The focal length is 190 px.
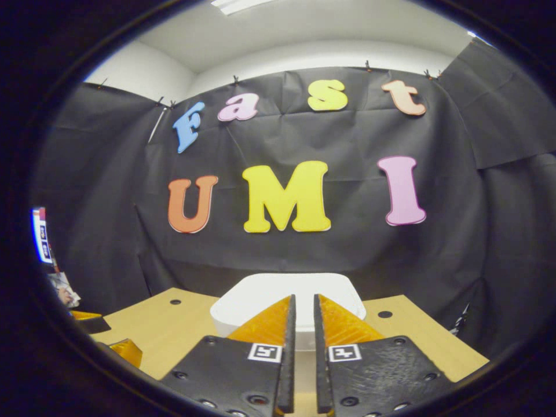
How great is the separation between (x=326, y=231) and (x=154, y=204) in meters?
0.945

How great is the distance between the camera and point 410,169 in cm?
57.3

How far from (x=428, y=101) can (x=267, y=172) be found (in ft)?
3.054

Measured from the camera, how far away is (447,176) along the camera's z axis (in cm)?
51.2

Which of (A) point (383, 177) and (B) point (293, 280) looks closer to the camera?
(B) point (293, 280)

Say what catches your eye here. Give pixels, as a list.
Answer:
- lid [260, 298]

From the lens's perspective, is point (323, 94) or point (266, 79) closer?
point (323, 94)

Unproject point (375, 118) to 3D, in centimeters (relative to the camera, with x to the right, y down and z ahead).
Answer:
(42.0, -47.7, 65.8)

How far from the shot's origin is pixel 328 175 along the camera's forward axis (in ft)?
2.300

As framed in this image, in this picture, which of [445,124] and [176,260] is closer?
[445,124]

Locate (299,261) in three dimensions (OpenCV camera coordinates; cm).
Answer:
(8.0, 23.9, 70.1)

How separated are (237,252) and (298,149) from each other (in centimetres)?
56.6

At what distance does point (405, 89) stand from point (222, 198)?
3.707 feet

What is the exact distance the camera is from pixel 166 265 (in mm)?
850

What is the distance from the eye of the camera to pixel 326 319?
0.092 metres

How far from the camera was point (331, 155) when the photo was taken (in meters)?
0.709

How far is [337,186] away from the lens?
684 mm

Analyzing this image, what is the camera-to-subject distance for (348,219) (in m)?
0.654
